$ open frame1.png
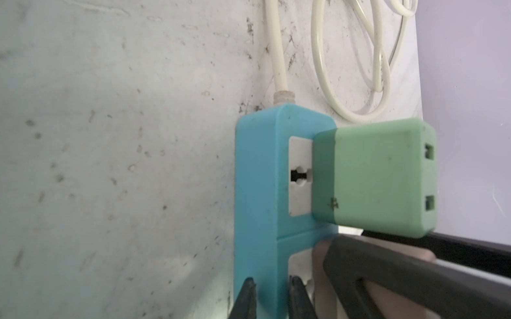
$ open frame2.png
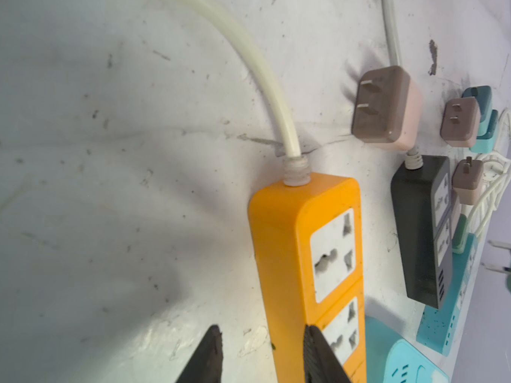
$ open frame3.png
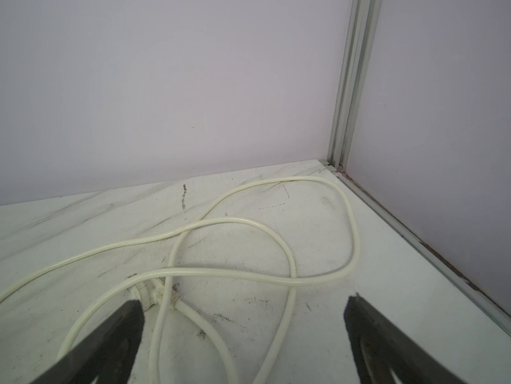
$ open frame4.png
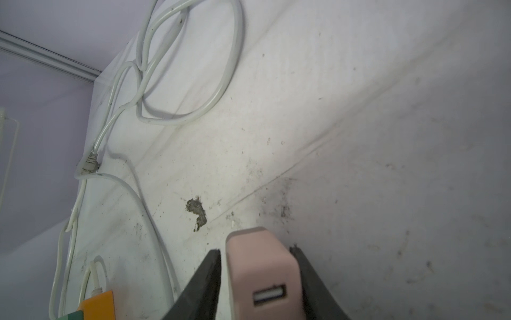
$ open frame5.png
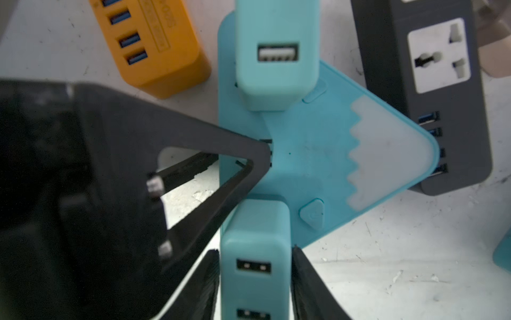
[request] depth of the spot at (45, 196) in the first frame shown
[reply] approx. 74 millimetres
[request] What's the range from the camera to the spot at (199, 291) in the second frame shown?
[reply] approx. 112 millimetres
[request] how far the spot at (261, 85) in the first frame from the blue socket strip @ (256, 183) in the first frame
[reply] approx. 57 millimetres
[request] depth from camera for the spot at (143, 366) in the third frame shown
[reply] approx. 176 millimetres
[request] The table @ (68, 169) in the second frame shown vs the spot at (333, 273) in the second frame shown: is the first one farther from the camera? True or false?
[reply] false
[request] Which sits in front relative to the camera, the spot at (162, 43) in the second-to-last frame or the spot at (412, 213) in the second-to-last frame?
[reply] the spot at (412, 213) in the second-to-last frame
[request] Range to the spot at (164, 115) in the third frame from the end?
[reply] approx. 372 millimetres
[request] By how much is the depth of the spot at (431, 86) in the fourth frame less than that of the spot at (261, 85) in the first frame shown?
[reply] 51 millimetres
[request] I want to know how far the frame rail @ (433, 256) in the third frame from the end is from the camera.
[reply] approx. 289 millimetres
